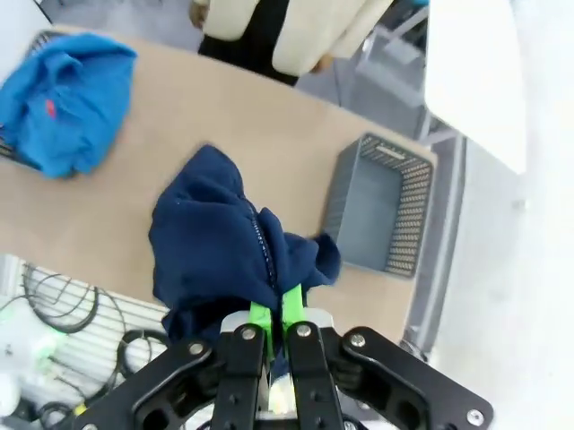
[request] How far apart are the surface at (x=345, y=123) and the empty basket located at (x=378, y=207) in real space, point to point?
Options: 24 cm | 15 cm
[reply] 24 cm
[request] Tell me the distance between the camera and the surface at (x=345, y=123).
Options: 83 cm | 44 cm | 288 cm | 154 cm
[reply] 83 cm
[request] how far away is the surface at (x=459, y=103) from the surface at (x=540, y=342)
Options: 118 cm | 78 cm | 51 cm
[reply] 118 cm
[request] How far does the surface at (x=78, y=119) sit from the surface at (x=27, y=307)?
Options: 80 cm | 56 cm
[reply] 56 cm
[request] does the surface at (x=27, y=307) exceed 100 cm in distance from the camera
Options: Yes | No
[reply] No
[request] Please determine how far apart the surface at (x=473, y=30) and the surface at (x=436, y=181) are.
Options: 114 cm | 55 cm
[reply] 114 cm
